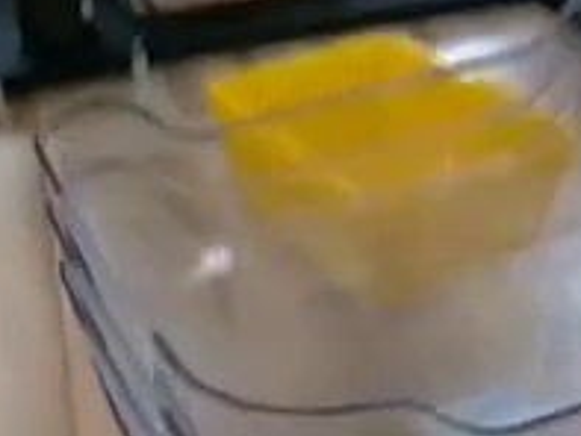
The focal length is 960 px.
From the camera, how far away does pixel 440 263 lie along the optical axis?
46.9 centimetres

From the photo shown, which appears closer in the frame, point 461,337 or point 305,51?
point 461,337

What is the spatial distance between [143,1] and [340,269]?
1.186ft

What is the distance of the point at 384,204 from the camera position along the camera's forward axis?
1.481ft

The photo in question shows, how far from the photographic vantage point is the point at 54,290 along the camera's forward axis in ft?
1.540

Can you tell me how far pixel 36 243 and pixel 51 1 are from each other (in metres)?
0.249

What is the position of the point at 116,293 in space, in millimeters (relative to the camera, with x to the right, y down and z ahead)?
(-86, 37, 465)

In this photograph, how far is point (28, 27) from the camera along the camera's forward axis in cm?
69.2

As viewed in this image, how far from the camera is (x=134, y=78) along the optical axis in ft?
2.297

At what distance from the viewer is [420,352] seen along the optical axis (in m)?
0.423

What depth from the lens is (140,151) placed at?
0.597 m

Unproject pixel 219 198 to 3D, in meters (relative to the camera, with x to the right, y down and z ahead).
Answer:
(-0.041, -0.010, 0.543)

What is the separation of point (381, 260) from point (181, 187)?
14.7 centimetres

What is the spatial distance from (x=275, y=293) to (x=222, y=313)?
30 mm

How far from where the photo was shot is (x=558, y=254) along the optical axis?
0.487 meters

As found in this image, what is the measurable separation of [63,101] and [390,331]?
34.0 cm

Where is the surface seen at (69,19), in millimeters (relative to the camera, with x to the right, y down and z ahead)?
(-161, -144, 697)

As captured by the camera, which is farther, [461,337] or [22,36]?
[22,36]

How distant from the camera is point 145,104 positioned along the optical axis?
2.171 feet

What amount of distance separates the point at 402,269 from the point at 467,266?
0.032 metres
